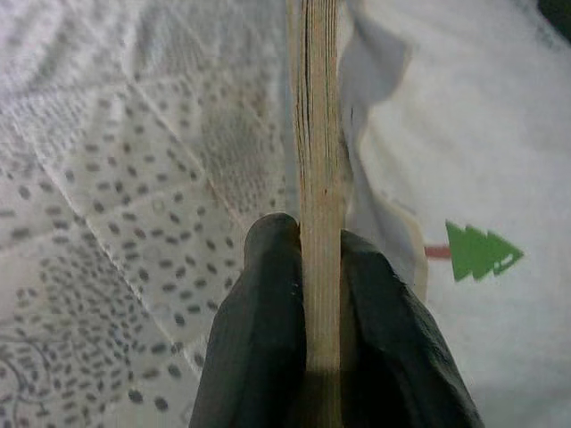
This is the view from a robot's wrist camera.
Q1. Find the difference in distance from the camera, pixel x=35, y=65 versus pixel x=111, y=339. [millimetres]
A1. Roughly 61 millimetres.

Q2. camera to pixel x=113, y=224 distance pls
[millimetres]
A2. Roughly 236 millimetres.

Q3. Depth to pixel x=225, y=180, please. [millimetres]
A3. Roughly 303 millimetres.

Q4. Checking: how far is pixel x=226, y=39 from pixel x=225, y=180? [millimetres]
A4. Roughly 194 millimetres.

Q5. Work out how far pixel x=28, y=411 is from the camera's viewpoint. [millimetres]
A5. Roughly 172 millimetres.

